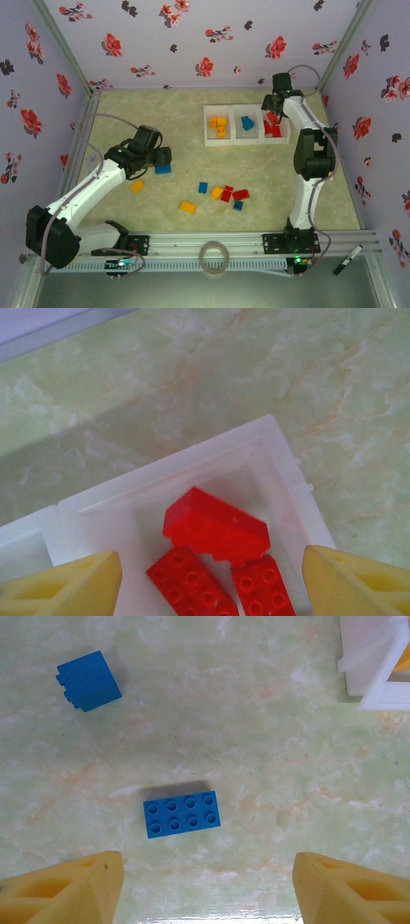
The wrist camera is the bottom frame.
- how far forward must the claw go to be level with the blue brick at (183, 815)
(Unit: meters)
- approximately 0.103 metres
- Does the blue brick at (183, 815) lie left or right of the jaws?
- left
